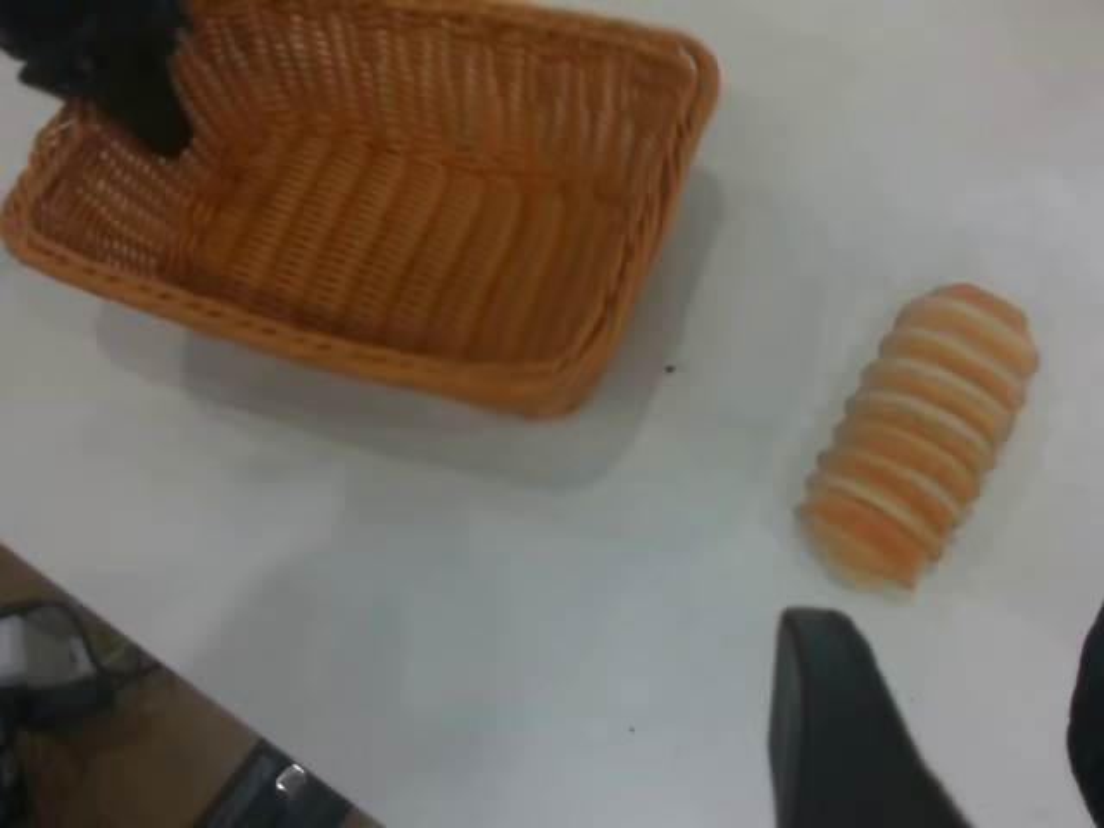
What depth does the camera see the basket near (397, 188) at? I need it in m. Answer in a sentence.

From the lens, the basket near (397, 188) is about 0.572 m away.

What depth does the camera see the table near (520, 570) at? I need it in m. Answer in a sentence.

From the lens, the table near (520, 570) is about 0.470 m away.

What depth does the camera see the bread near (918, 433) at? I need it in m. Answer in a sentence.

From the lens, the bread near (918, 433) is about 0.429 m away.

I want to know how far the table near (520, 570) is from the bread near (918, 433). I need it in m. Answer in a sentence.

Measured in 3D, the distance from the table near (520, 570) to the bread near (918, 433) is 0.179 m.

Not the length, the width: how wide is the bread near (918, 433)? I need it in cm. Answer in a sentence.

The true width of the bread near (918, 433) is 6.3 cm.

